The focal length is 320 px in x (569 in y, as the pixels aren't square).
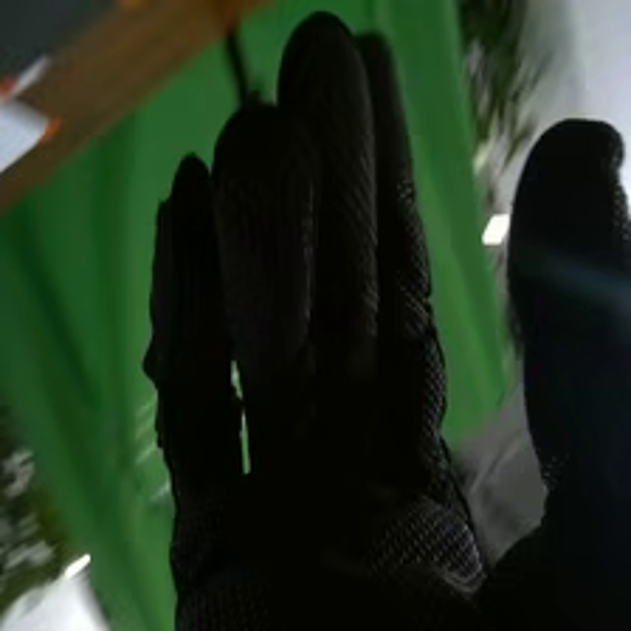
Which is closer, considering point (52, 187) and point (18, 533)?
point (52, 187)

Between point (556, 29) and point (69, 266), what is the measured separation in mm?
2446

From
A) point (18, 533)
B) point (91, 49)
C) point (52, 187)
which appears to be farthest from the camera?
point (18, 533)

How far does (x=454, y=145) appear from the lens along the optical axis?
4.274 ft

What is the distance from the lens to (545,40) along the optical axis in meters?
1.778

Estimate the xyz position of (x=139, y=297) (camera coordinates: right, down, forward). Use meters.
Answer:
(-0.694, -0.034, 1.227)

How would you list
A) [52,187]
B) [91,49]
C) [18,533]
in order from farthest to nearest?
[18,533], [52,187], [91,49]

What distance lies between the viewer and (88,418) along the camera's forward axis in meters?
1.215

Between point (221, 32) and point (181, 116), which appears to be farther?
point (181, 116)

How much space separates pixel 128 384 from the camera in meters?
1.241

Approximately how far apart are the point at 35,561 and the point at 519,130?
11.678ft

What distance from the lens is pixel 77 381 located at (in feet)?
3.944

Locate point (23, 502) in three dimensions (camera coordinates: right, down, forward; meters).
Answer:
(-2.055, 0.745, 2.204)

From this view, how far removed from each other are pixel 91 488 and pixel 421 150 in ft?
4.939

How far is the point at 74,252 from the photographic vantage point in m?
1.178

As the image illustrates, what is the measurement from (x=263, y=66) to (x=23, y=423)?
114.8 centimetres

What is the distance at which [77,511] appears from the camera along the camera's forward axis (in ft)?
3.990

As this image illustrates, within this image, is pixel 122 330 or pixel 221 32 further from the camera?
pixel 122 330

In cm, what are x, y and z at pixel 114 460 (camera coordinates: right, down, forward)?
(-80.6, 32.7, 124.4)

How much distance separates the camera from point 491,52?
1.781 metres

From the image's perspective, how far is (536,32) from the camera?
1.780 metres

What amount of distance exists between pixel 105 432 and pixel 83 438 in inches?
3.05

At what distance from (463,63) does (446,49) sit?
0.269 ft
